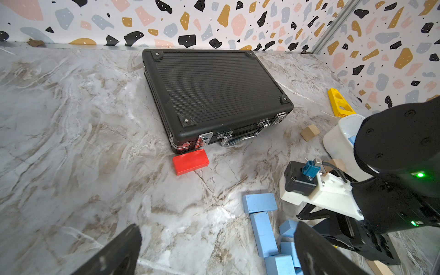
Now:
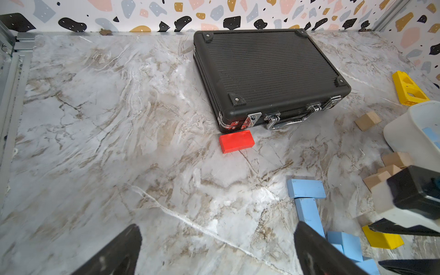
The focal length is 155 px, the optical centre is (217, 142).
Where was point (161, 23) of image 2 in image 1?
[109, 36]
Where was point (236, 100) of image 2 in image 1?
[186, 121]
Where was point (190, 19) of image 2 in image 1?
[141, 34]
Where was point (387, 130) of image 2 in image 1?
[325, 140]
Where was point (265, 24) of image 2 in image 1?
[220, 43]
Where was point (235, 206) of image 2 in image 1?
[189, 231]
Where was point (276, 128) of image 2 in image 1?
[230, 144]
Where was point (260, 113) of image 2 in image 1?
[212, 133]
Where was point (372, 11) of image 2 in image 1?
[309, 37]
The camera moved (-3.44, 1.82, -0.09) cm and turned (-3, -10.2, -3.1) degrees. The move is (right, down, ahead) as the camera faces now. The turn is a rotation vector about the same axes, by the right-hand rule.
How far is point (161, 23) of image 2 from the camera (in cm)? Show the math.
Match in image 1: (109, 36)
Lens distortion: small, but non-square pixels can throw off triangulation
Depth by eye: about 40.4 cm
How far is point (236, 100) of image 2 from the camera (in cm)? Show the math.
Match in image 1: (186, 121)
Lens distortion: small
Corrected for the turn = (186, 121) rotated by (3, 10.2, 3.1) degrees = (215, 112)
Disparity in x = 215 - 236 = -21 px
Pixels from centre = 215 - 217 = -2 px
Depth = (focal length * move right - pixels from centre * move ahead) / disparity = (155 * (-3.44) - (-2) * (-0.09)) / (-21) = (-533.2 - 0.18) / (-21) = -533.38 / (-21) = 25.4 cm
